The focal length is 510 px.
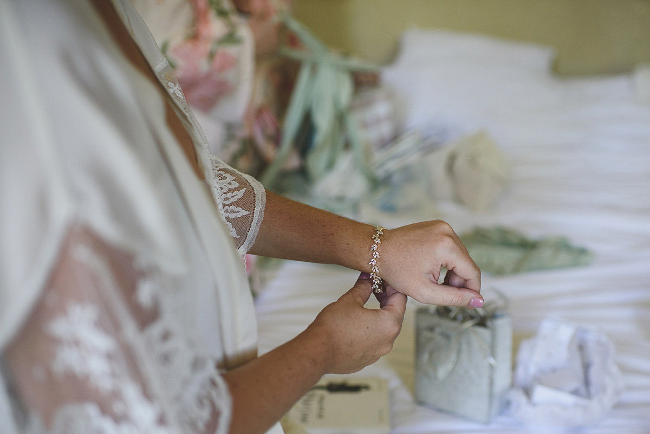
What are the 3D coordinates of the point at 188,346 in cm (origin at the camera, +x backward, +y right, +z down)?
(-36, -10, 9)

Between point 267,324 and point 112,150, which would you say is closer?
point 112,150

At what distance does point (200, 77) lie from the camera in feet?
4.23

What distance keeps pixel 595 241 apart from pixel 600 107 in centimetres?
83

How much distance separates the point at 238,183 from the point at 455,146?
128 cm

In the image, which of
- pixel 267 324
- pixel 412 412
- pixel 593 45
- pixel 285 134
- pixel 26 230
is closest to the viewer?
pixel 26 230

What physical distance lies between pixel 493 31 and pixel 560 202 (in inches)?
42.2

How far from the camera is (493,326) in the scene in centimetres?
76

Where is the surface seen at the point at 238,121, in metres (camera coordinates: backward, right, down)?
(-1.50, -0.26, -0.28)

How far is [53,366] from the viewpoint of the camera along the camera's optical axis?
31 centimetres

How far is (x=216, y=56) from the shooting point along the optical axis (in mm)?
1307

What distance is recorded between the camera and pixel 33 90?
1.03 ft

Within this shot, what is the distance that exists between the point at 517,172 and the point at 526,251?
0.58 m

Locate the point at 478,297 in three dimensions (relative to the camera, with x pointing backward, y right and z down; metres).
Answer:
(-0.60, 0.18, 0.10)

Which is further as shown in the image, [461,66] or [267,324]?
[461,66]

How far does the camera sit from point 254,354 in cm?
45

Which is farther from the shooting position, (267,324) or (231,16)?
(231,16)

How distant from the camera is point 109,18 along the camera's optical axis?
411mm

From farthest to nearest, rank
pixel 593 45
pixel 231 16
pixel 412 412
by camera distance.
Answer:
pixel 593 45 → pixel 231 16 → pixel 412 412

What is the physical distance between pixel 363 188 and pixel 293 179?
0.27m

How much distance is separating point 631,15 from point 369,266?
2.21 meters

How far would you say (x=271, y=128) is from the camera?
1832 millimetres

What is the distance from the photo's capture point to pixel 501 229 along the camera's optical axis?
4.63 ft
